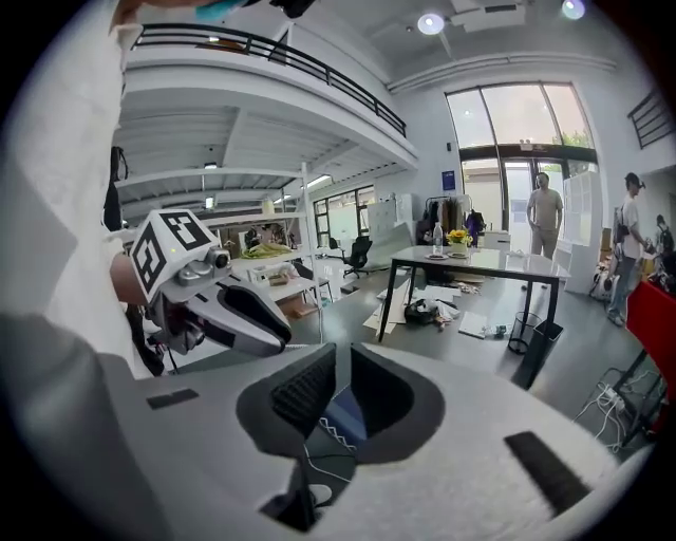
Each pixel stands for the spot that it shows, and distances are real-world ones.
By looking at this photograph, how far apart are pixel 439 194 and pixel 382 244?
1.874 m

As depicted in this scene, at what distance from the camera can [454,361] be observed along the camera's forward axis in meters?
0.919

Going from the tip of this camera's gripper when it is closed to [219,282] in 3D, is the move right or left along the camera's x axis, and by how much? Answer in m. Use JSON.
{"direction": "left", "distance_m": 0.144}

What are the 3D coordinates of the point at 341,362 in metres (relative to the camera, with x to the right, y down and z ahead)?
(0.007, 0.724, 1.101)

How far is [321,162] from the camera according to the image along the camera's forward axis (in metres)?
3.133

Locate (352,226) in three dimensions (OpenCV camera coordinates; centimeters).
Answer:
(42.2, -150.0, 570.9)

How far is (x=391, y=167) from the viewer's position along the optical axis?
3.858m

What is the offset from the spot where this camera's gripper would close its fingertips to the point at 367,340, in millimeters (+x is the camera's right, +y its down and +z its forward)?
(238, 590, 1207)

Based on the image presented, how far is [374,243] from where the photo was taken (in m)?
4.227

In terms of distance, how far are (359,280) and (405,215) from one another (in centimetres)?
201.9

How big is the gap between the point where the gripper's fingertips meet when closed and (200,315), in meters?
0.123

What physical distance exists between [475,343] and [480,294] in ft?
3.632

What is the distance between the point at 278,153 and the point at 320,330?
334.8cm

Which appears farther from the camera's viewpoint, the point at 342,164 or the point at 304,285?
the point at 342,164

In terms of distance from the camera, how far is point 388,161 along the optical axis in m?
3.677

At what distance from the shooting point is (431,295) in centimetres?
193.6

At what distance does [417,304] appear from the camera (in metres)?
1.575

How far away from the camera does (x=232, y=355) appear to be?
113.6 cm

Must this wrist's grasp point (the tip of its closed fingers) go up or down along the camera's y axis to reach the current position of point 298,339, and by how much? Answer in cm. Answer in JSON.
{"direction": "down", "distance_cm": 61.7}

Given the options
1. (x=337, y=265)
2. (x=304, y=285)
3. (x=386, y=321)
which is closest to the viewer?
(x=386, y=321)

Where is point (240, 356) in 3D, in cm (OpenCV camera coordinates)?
(-86.5, 76.8, 113.2)

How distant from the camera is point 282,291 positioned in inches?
63.18

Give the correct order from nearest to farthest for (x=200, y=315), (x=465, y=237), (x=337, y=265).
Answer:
(x=200, y=315) → (x=465, y=237) → (x=337, y=265)

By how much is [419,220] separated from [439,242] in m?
3.149

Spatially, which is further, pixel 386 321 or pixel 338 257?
pixel 338 257

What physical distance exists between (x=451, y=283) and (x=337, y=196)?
5.008m

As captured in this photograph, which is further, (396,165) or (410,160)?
(396,165)
